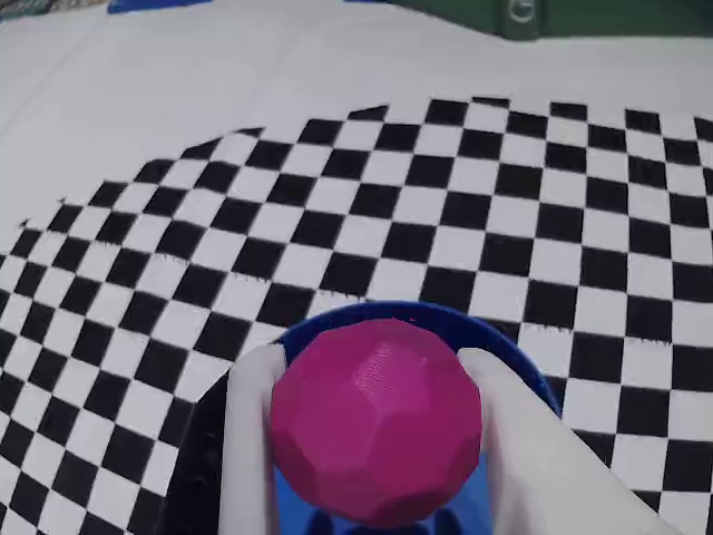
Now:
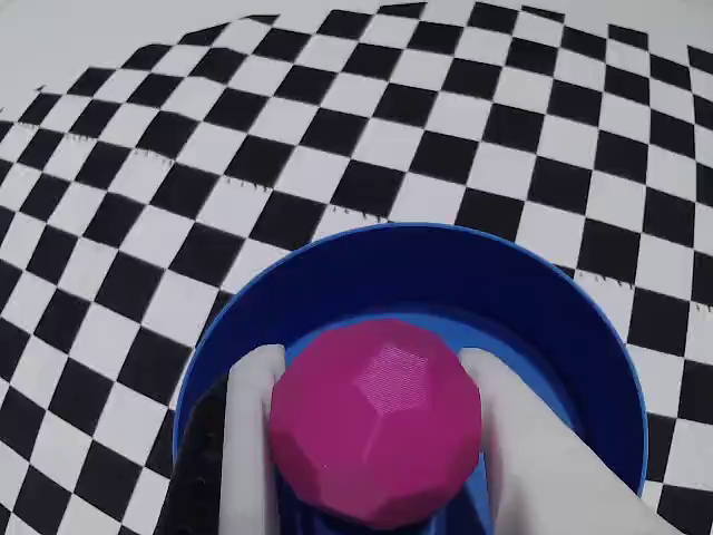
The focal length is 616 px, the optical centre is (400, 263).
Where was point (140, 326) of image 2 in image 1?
[174, 396]
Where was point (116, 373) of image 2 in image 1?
[157, 434]
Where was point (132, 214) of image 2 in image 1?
[158, 308]
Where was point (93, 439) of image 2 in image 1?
[140, 487]
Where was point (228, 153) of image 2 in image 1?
[233, 253]
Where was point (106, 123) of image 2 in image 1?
[127, 231]
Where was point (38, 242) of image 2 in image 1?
[79, 333]
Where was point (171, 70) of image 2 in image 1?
[177, 183]
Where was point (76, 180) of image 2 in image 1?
[106, 280]
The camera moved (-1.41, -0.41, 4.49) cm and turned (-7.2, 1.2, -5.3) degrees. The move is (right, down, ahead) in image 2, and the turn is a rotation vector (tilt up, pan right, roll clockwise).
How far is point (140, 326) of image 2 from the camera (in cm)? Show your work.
Same point in image 1: (174, 396)
Lens distortion: too large to triangulate
Depth ≈ 17.3 cm
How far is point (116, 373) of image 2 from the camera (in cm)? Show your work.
Same point in image 1: (157, 434)
Lens distortion: too large to triangulate
Depth ≈ 16.4 cm
